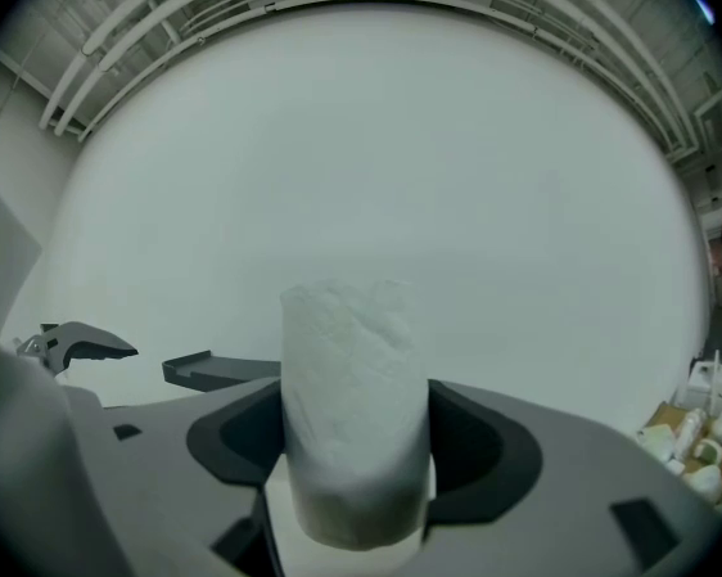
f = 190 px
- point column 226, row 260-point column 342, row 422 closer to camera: point column 342, row 422
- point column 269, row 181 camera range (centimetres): 25.6
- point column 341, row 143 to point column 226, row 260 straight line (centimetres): 25.0
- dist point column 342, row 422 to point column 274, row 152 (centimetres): 36.4
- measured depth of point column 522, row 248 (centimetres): 23.7
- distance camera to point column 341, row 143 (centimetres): 25.8
